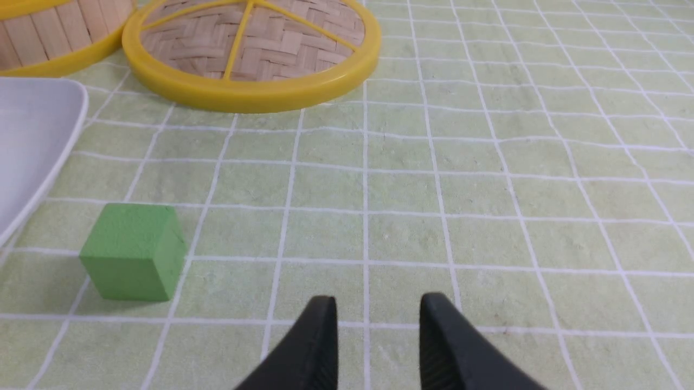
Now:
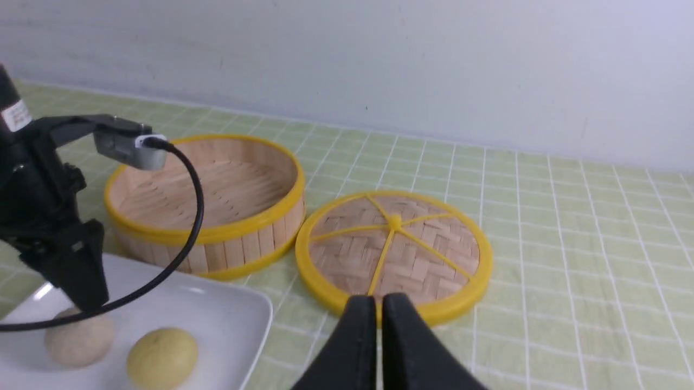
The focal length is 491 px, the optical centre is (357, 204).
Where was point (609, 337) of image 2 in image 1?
[515, 92]
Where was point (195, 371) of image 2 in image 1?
out of view
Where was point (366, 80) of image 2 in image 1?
out of view
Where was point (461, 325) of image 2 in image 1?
[349, 99]
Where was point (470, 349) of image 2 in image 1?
[360, 119]
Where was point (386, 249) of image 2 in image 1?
[245, 23]
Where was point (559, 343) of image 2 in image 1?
[462, 103]
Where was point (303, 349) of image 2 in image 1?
[142, 142]
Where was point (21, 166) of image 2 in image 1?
moved
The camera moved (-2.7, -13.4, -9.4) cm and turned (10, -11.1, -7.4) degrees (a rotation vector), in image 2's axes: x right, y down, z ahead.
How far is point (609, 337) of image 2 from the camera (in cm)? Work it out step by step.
Match in image 1: (515, 92)
Lens distortion: small
Corrected for the turn = (515, 92) rotated by (-10, 11.1, 7.4) degrees = (632, 203)
Shift in y = 203 - 337 = -134 px
Pixels from centre = 203 - 204 = -1 px
Depth = (focal length × move down - pixels from centre × move ahead) / shift = (491 × (-13.4) - (-1) × (-9.4)) / (-134) = (-6579.4 - 9.4) / (-134) = -6588.8 / (-134) = 49.2 cm
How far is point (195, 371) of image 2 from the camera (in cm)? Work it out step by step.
Match in image 1: out of view, so can't triangulate
Depth ≈ 43.8 cm
